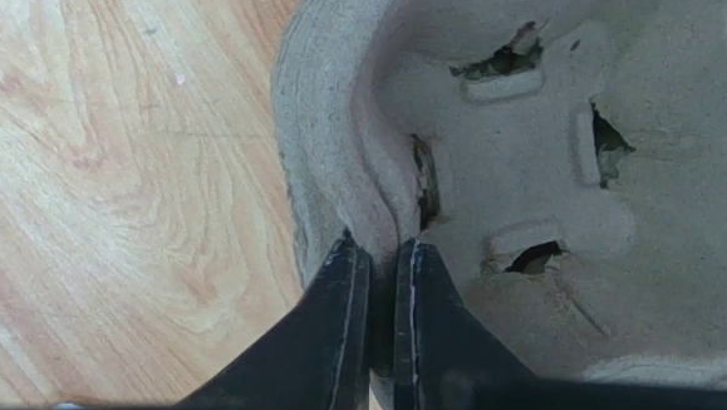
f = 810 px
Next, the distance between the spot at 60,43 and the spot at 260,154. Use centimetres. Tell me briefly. Just about 6.0 cm.
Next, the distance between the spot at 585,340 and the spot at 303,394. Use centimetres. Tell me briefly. Just about 9.6 cm.
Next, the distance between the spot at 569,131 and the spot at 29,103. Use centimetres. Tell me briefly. Just about 14.1 cm.
